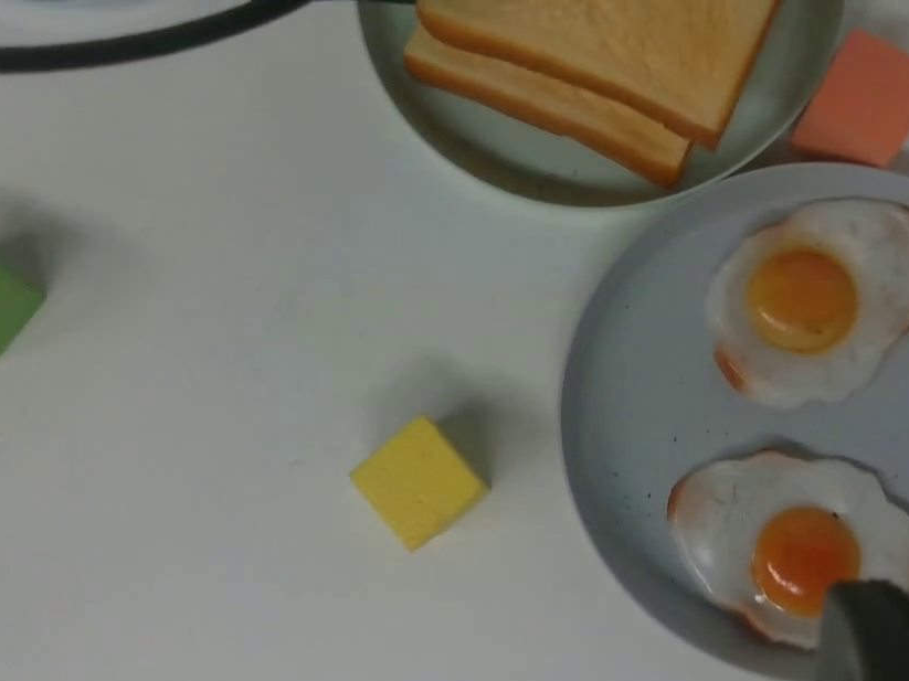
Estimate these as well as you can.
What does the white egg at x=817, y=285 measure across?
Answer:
3.5 in, roughly.
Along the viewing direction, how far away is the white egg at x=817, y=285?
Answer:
I'd estimate 14.7 in.
